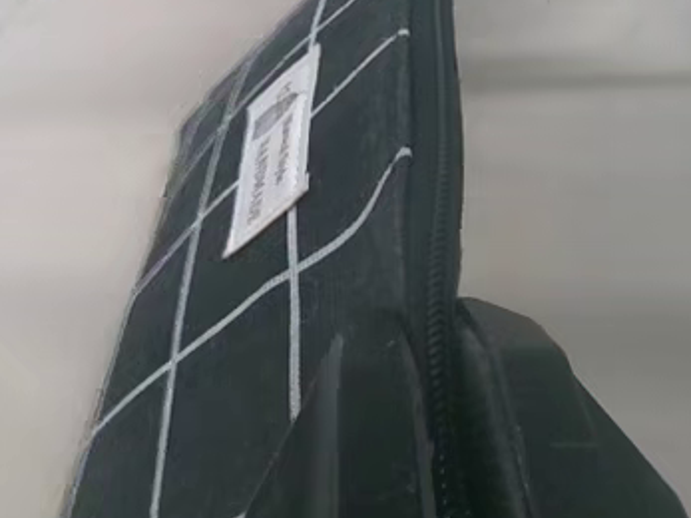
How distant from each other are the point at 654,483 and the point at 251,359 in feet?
0.276

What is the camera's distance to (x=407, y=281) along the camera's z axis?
0.102 m

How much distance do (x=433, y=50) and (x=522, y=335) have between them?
83 mm

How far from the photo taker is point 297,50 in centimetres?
20.1

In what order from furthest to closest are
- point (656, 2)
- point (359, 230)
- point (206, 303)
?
point (656, 2) > point (206, 303) > point (359, 230)

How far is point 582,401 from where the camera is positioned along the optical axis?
0.070m

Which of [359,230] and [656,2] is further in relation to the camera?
[656,2]

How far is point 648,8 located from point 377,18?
19.9 cm

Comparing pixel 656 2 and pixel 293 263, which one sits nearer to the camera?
pixel 293 263

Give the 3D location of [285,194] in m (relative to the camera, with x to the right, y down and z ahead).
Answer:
(-0.012, -0.013, 0.159)

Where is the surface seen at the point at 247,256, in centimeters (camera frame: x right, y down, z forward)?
(-1.9, -0.1, 15.8)

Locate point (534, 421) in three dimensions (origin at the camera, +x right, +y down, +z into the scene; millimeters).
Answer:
(16, 14, 67)

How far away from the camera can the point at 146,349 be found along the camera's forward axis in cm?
17.3

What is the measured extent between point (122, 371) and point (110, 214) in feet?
0.429

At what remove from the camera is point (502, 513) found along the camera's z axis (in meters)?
0.062

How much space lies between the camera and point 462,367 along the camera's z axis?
3.07 inches

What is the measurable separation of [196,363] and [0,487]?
0.098 metres

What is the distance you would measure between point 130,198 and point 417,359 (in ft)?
0.775

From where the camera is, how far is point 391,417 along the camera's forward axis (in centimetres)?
6.8

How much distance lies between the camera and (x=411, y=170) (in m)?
0.122

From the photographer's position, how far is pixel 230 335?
0.147m

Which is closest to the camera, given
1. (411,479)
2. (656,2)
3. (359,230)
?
(411,479)
